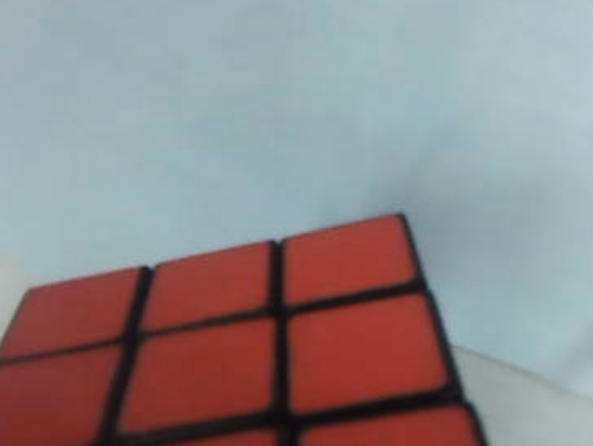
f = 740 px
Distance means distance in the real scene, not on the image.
Between point (254, 405) and point (274, 438), what's the distance?

0.005 metres

the depth at point (71, 445)?

0.080 metres

Is the gap between the camera and point (384, 256) smaller than 0.2 metres?

Yes

